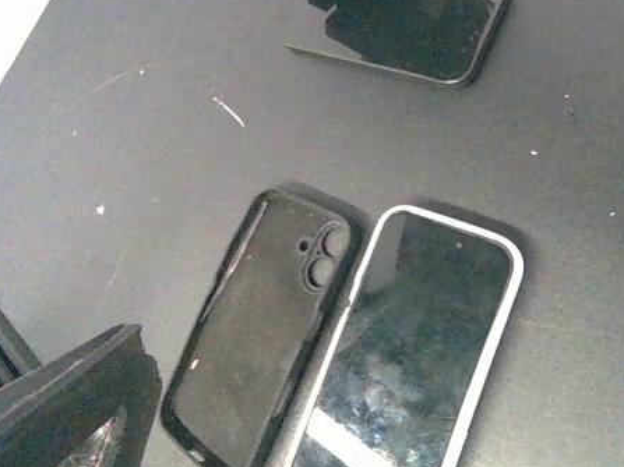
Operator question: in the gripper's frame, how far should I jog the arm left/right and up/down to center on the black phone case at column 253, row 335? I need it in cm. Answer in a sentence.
To line the gripper up with the black phone case at column 253, row 335 in its own frame, it should move 8.3 centimetres left and 15.1 centimetres down.
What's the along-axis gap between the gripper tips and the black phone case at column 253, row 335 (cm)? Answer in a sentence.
The axial distance from the jaws to the black phone case at column 253, row 335 is 16.1 centimetres.
